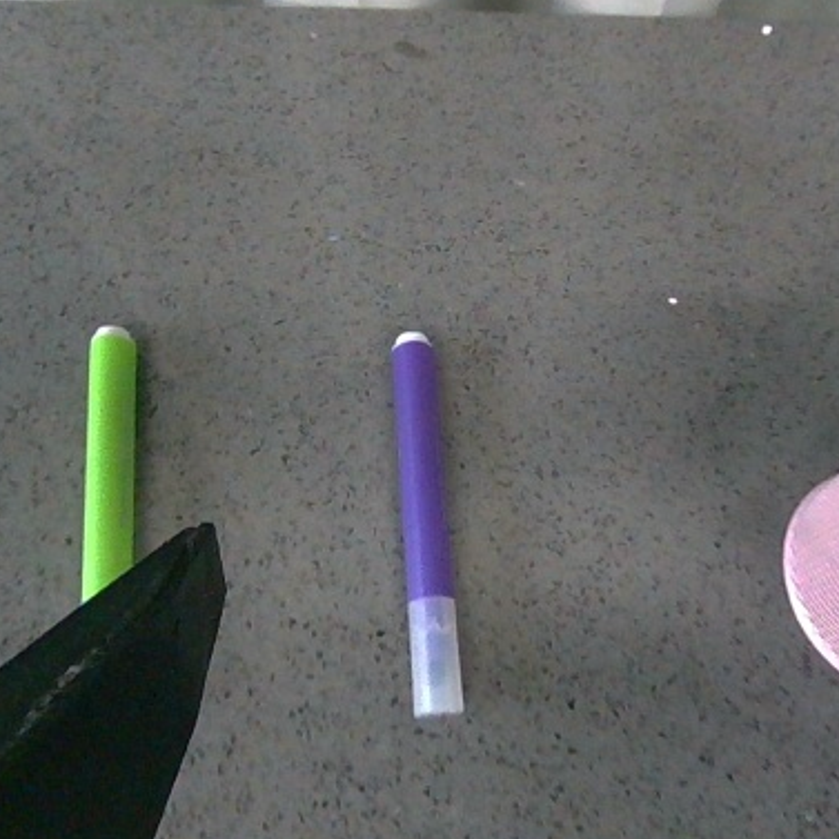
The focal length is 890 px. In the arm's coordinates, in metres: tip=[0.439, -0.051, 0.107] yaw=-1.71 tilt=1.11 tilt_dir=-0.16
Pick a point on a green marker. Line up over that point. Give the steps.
Green marker: pixel (107, 537)
Where the gripper would land: (476, 808)
Error right in the image ≈ -0.120 m
Error up in the image ≈ 0.074 m
Image right, in the arm's axes = (cos(yaw), sin(yaw)) = (cos(-1.71), sin(-1.71)) = (-0.139, -0.990)
Image up, in the arm's axes = (-sin(yaw), cos(yaw)) = (0.990, -0.139)
Move = error right × image right + error up × image up = -0.120 × (-0.139, -0.990) + 0.074 × (0.990, -0.139) = (0.090, 0.109) m
New position = tip + move = (0.439, -0.051) + (0.090, 0.109) = (0.529, 0.058) m
Length of the move = √(0.090² + 0.109²) = 0.141 m
Lined up to begin with (within 0.02 m)? 0.141 ≥ 0.02, so no
